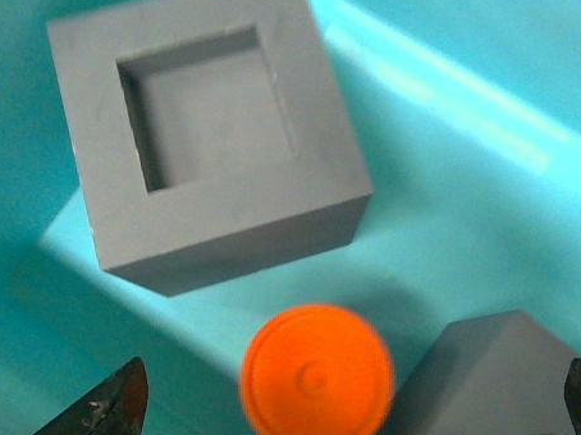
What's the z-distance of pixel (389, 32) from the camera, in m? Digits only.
0.268
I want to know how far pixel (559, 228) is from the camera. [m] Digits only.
0.239
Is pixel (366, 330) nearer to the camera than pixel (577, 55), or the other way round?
pixel (366, 330)
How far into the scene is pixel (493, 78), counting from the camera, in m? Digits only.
0.255
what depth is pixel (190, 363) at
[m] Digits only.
0.227
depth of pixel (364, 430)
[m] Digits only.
0.143
